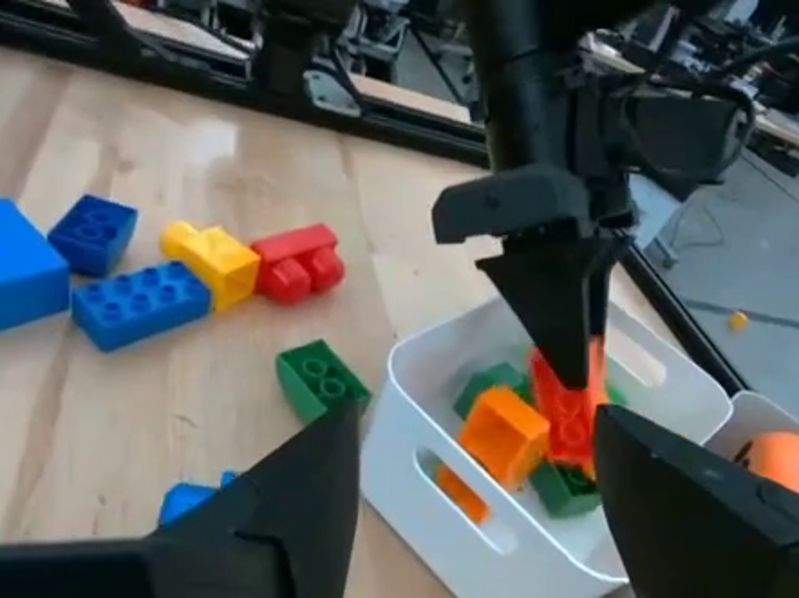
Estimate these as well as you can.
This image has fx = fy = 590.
<question>Are the fingertips left or right of the blue brick at (x=131, y=306) from this viewpoint?
A) left
B) right</question>
<answer>B</answer>
<question>Which way, left or right, should the blue brick at (x=131, y=306) be dragged across the image to reach the green brick at (x=320, y=382)?
A) right
B) left</question>
<answer>A</answer>
